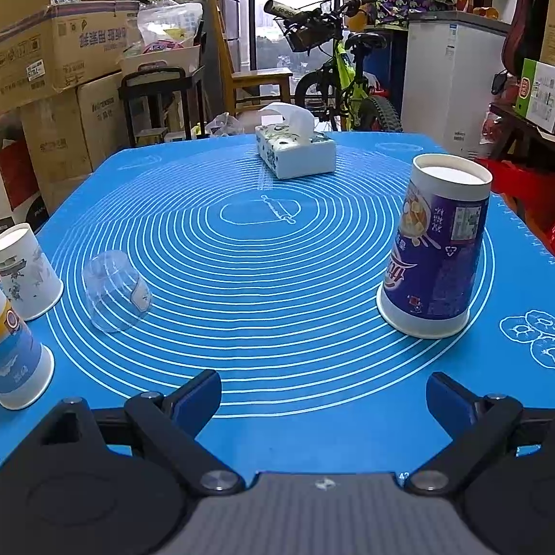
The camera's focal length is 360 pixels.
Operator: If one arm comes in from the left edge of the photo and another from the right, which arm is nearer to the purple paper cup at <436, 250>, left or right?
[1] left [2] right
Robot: [2]
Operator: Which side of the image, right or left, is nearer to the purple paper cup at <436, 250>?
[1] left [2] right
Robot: [2]
